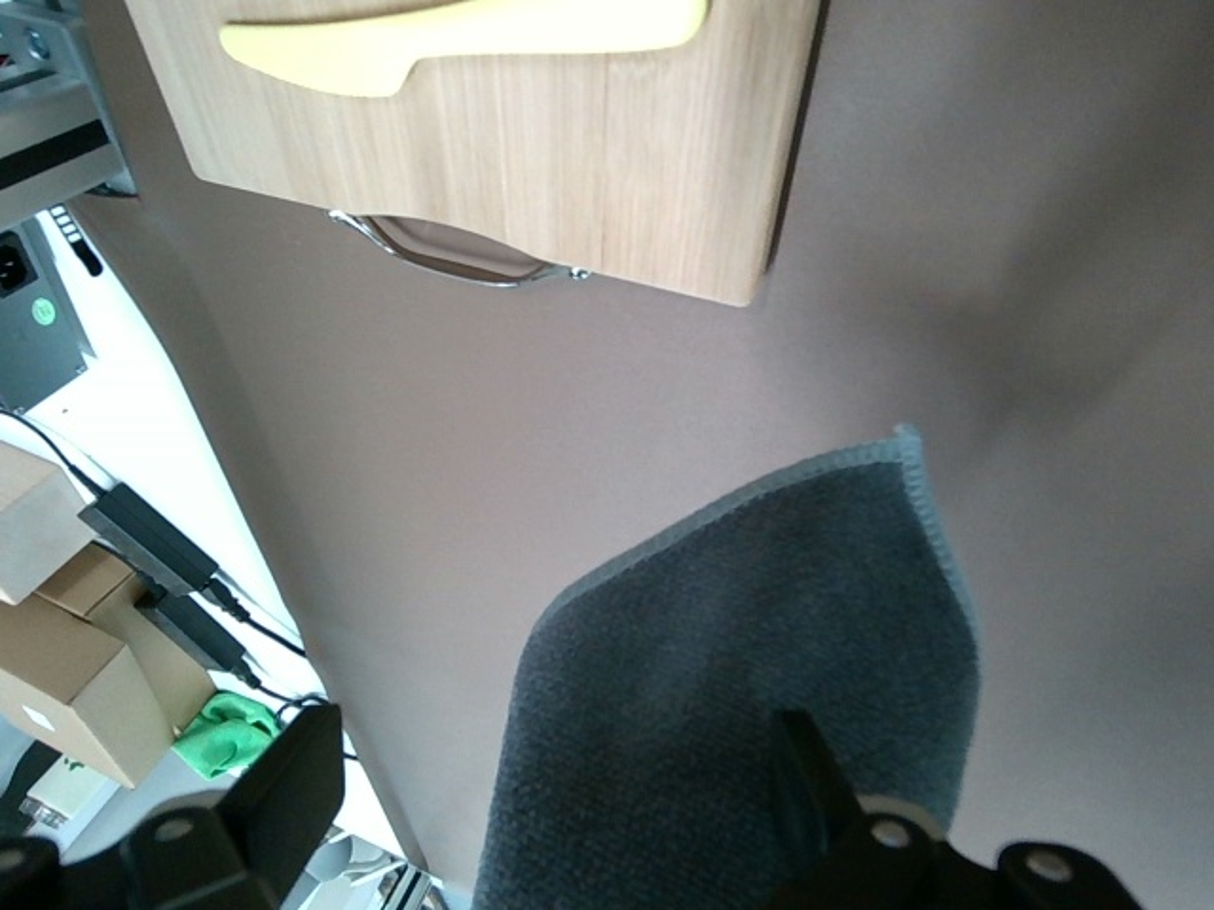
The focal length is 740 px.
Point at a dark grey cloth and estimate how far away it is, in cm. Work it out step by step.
Pixel: (810, 592)
Edge pixels: (496, 782), (972, 618)
Size in the image = √((972 − 496)² + (782 − 618)²) = 503 px
Physical size ≈ 10.9 cm
Depth = focal length × physical size ÷ size in the image = 740 × 10.9 ÷ 503 = 16.0 cm
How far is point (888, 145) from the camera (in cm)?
20.6
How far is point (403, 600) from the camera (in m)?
0.513
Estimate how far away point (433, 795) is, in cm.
81.9
